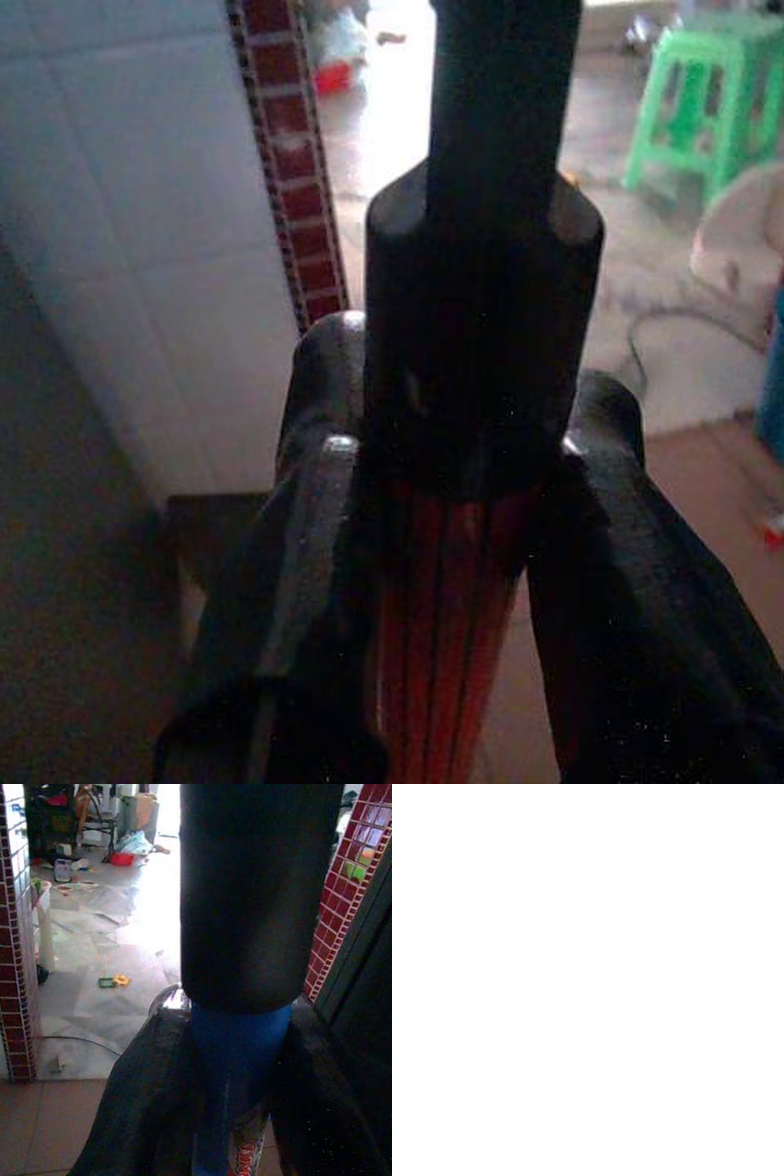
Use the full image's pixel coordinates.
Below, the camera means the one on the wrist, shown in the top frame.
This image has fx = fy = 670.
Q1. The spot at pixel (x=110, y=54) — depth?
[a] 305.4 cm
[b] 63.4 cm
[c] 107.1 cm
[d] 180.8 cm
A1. [b]

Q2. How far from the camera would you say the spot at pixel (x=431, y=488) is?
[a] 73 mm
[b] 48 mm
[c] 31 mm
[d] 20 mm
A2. [a]

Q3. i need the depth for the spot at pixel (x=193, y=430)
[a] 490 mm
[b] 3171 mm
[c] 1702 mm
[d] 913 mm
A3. [d]

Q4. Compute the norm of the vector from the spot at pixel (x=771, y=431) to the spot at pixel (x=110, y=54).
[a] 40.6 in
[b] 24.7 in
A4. [a]

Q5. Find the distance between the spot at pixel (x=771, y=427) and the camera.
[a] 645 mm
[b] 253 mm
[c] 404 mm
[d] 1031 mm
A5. [d]

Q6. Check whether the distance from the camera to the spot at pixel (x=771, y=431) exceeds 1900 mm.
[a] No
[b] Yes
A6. [a]

